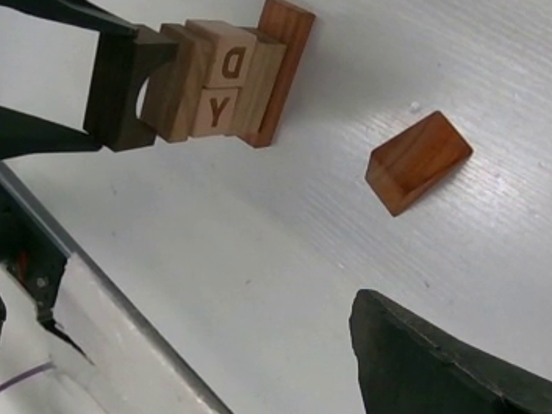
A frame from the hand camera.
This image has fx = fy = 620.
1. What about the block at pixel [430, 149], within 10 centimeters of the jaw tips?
no
